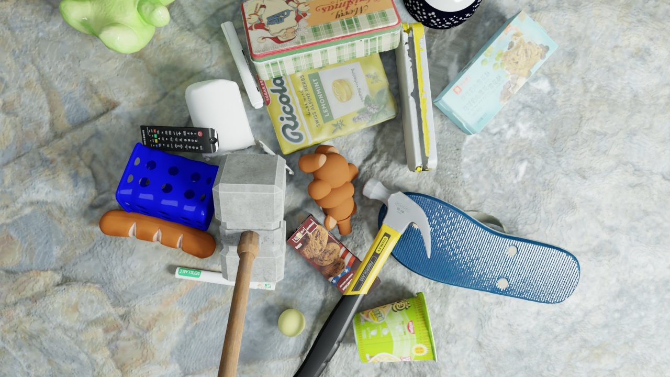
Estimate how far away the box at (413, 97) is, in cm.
68.3
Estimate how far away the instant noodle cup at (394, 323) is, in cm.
69.4
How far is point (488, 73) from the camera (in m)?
0.667
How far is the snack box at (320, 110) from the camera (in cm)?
68.7
